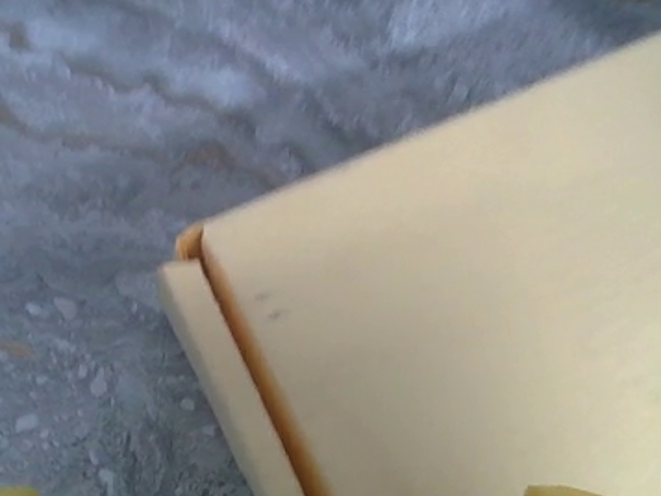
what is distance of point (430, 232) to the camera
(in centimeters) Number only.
12.3
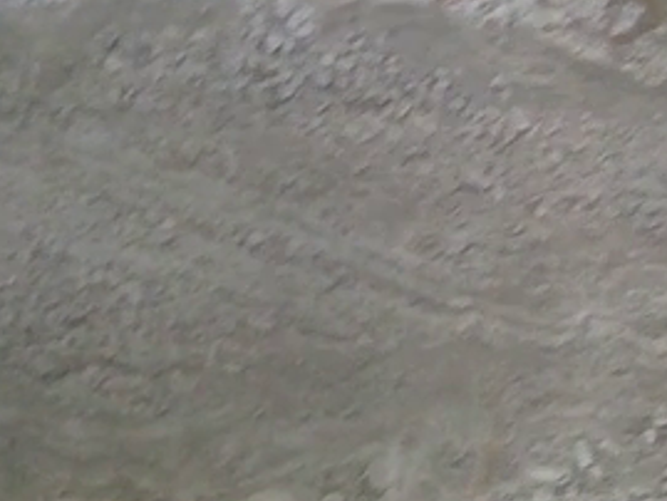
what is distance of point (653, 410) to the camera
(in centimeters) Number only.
13.8
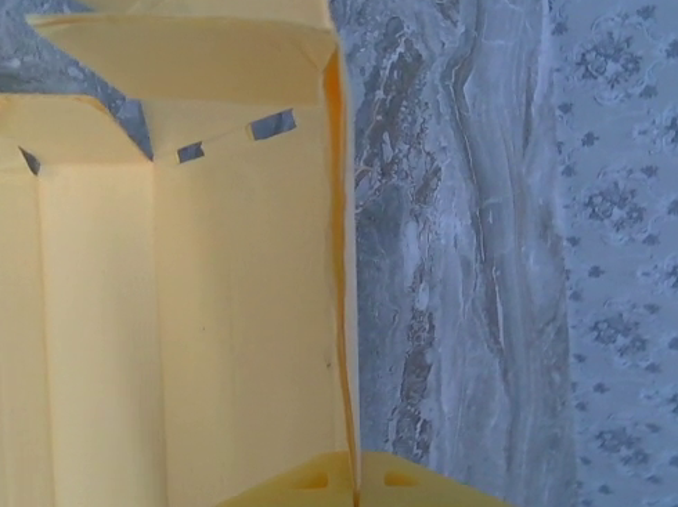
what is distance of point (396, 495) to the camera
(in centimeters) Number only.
7.3
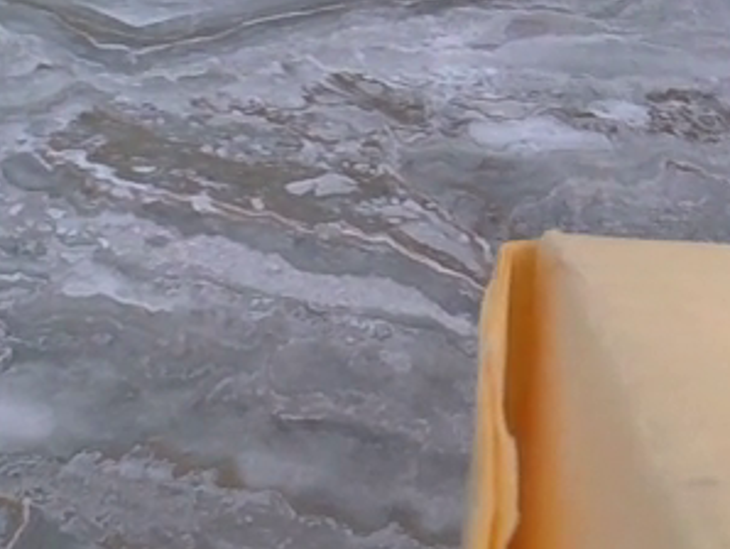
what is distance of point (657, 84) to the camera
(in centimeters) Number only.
28.8
